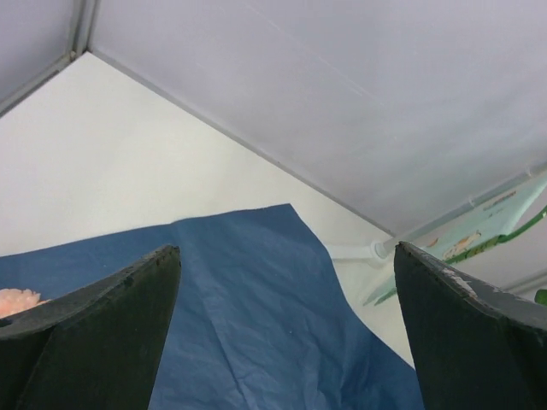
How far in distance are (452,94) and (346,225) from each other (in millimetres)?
342

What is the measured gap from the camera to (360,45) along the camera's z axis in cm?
62.9

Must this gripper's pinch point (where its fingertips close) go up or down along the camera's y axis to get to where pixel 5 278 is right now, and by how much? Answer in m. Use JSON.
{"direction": "down", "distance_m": 0.066}

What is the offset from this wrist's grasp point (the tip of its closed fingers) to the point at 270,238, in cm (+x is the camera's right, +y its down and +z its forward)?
(-0.9, 4.3, 53.0)

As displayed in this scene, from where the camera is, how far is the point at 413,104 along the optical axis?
0.68 m

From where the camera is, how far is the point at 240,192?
713 mm

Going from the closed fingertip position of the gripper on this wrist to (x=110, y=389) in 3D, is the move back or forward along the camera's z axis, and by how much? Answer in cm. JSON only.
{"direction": "back", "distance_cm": 5.7}

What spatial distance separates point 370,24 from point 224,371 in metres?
0.58

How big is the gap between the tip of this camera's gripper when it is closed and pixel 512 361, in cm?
9.2

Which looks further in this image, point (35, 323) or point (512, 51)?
point (512, 51)

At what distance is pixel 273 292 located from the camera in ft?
2.05

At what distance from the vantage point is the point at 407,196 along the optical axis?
2.762ft

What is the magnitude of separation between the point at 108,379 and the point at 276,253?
0.58 m

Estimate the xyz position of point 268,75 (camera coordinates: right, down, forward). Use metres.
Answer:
(-0.008, -0.246, 0.702)

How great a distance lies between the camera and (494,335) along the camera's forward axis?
0.241 feet

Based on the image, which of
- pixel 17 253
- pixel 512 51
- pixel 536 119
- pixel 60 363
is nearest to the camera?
pixel 60 363

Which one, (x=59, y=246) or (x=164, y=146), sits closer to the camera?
(x=59, y=246)

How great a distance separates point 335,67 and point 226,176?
0.28 meters

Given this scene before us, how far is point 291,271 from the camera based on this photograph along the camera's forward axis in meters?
0.67

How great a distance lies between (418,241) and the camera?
74.5cm

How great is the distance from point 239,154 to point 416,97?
36.2 cm

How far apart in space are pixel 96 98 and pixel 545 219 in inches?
37.91

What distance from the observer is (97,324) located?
0.09 meters

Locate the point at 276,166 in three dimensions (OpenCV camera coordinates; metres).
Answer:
(0.008, -0.083, 0.808)

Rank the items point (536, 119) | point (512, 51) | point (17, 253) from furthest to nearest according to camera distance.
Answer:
1. point (536, 119)
2. point (512, 51)
3. point (17, 253)

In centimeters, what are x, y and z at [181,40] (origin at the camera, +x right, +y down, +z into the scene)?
(-16.9, -30.4, 68.8)
